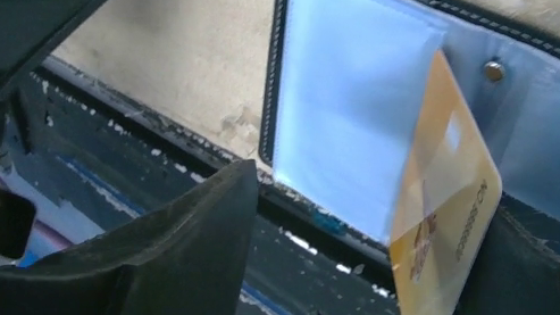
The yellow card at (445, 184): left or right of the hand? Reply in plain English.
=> In the photo, the yellow card at (445, 184) is found to the right of the gripper.
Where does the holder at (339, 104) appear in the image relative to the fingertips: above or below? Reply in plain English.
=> In the image, the holder at (339, 104) is above the fingertips.
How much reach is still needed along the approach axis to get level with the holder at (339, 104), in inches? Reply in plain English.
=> The forward distance from the fingertips along the tool axis to the holder at (339, 104) is 1.5in.
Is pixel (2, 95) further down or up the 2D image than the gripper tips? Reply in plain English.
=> In the 2D image, pixel (2, 95) appears further up.
